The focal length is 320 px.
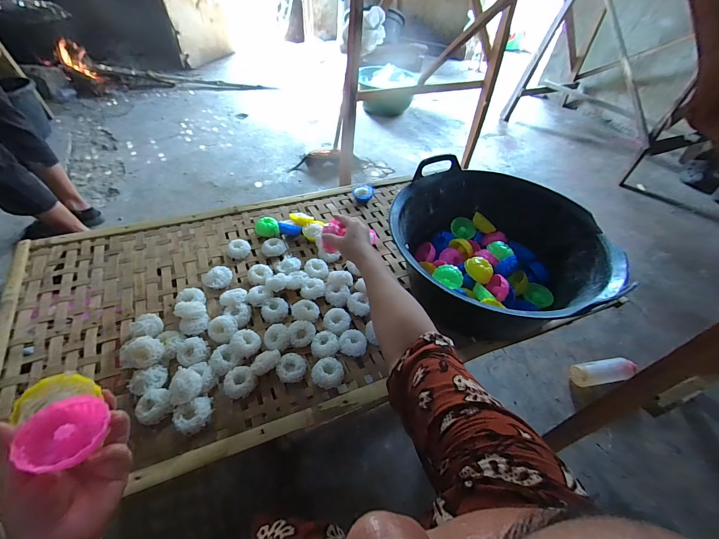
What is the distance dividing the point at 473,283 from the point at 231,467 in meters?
0.676

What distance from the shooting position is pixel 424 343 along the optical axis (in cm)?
39.0

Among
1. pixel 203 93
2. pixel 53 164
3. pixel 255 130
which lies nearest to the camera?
pixel 53 164

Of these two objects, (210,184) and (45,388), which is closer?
(45,388)

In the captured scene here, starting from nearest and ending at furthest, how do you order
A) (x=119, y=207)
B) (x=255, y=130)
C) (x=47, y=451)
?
1. (x=47, y=451)
2. (x=119, y=207)
3. (x=255, y=130)

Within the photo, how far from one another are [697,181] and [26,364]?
7.513 feet

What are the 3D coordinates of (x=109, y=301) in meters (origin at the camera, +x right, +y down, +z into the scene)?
(-0.505, 0.064, 0.637)

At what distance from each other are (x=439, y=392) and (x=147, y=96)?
2715 mm

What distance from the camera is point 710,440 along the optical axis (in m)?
0.766

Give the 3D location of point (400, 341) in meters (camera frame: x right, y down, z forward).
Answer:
(0.056, 0.099, 0.434)

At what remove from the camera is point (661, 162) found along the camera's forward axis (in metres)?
1.475

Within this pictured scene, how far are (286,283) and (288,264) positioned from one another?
0.202 ft

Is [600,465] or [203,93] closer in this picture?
[600,465]

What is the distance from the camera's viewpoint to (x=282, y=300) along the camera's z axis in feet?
2.085

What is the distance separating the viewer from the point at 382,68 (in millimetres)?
2187

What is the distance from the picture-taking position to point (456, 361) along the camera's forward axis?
1.212ft

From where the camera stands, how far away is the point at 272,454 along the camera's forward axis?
0.734 metres

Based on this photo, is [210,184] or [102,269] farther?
[210,184]

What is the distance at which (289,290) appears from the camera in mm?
670

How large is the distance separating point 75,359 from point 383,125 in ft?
6.100

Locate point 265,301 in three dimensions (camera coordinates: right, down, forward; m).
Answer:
(-0.188, 0.065, 0.628)

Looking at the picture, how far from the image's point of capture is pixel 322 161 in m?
1.667

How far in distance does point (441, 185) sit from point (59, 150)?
2.044m
